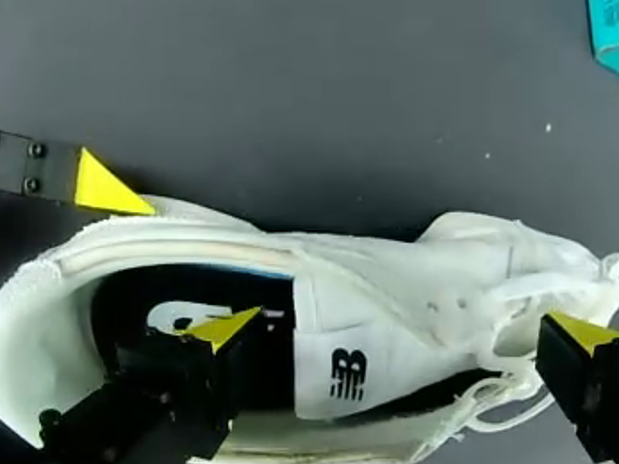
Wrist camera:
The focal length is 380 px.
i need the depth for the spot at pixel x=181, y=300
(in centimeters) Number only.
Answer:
14.2
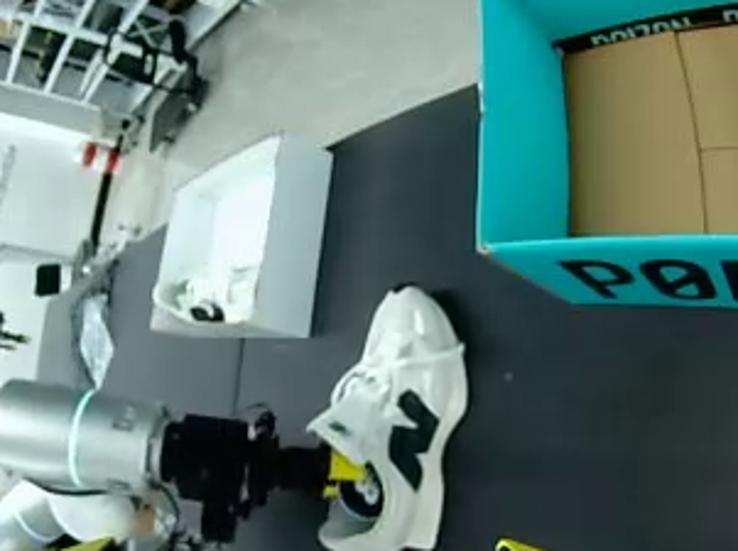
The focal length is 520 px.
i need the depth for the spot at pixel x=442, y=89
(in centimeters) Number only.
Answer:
184.4
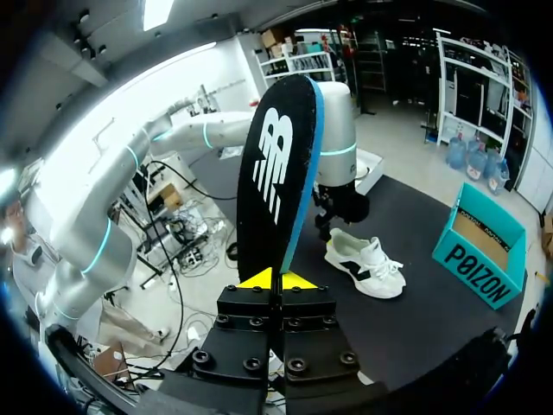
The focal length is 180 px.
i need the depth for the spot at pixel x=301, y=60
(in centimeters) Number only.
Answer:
298.5
